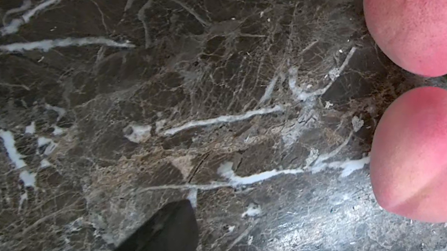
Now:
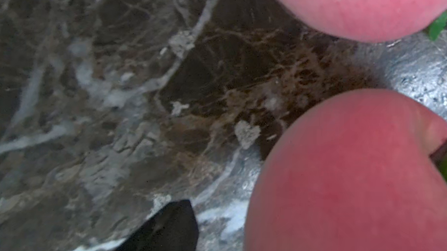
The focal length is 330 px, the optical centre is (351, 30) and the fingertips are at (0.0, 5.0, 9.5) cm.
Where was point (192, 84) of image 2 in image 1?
[336, 94]
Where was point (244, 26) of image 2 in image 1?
[362, 69]
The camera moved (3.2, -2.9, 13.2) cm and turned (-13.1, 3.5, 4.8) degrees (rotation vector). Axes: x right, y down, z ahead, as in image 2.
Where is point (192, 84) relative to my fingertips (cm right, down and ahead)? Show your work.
Same point in image 1: (336, 94)
Lens distortion: small
Without the rotation = (336, 94) rotated by (13.1, -3.5, -4.8) degrees = (318, 20)
Shift in x = 318 - 192 = 126 px
Pixels from centre = 318 - 351 = -33 px
Depth = (focal length × move right - pixels from centre × move ahead) / shift = (330 × 3.2 - (-33) × 13.2) / 126 = (1056 - (-435.6)) / 126 = 1491.6 / 126 = 11.8 cm
Right of the camera = (x - centre x) × depth / focal length = (192 - 351) × 11.8 / 330 = -5.7 cm
Down from the camera = (y - centre y) × depth / focal length = (84 - 30) × 11.8 / 330 = 1.9 cm
Offset = (right, down, depth) - fingertips = (-5.7, 1.9, 11.8) - (0.0, 5.0, 9.5) = (-5.7, -3.1, 2.3) cm
If I closed now, would that point be between the fingertips? no
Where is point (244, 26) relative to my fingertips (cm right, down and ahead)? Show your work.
Same point in image 1: (362, 69)
Lens distortion: small
Without the rotation = (362, 69) rotated by (13.1, -3.5, -4.8) degrees = (342, -7)
Shift in x = 342 - 244 = 98 px
Pixels from centre = 342 - 351 = -9 px
Depth = (focal length × move right - pixels from centre × move ahead) / shift = (330 × 3.2 - (-9) × 13.2) / 98 = (1056 - (-118.8)) / 98 = 1174.8 / 98 = 12.0 cm
Right of the camera = (x - centre x) × depth / focal length = (244 - 351) × 12.0 / 330 = -3.9 cm
Down from the camera = (y - centre y) × depth / focal length = (26 - 30) × 12.0 / 330 = -0.1 cm
Offset = (right, down, depth) - fingertips = (-3.9, -0.1, 12.0) - (0.0, 5.0, 9.5) = (-3.9, -5.1, 2.5) cm
If I closed now, would that point be between the fingertips? no
